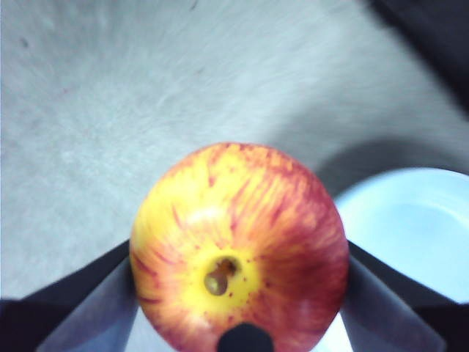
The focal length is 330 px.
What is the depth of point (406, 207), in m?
0.26
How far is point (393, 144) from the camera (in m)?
0.26
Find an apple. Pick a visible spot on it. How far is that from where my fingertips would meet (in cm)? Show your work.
Where the fingertips would meet: pixel (240, 238), depth ≈ 13.4 cm
Apple: pixel (238, 241), depth ≈ 8.9 cm
Forward = object depth - fingertip depth = 8.9 - 13.4 = -4.5 cm
Right of the fingertips ≈ 0.0 cm
Down from the fingertips ≈ -0.8 cm
Straight-line distance = √(forward² + right² + down²) = √((-4.5)² + 0.0² + (-0.8)²) = 4.6 cm
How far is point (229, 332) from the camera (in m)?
0.07
